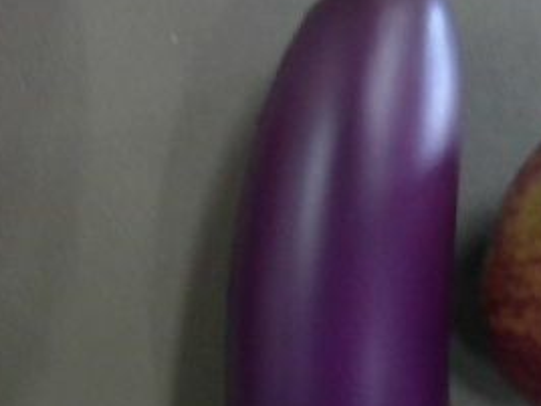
The distance between the camera and the surface at column 67, row 303 comes out to 18.8 centimetres.
The distance between the camera and the surface at column 239, row 269 comes out to 17.2 centimetres.
The distance between the camera and the surface at column 116, row 223 comes out to 19.1 centimetres.
The distance between the camera and the surface at column 245, row 39 comes out to 20.0 centimetres.
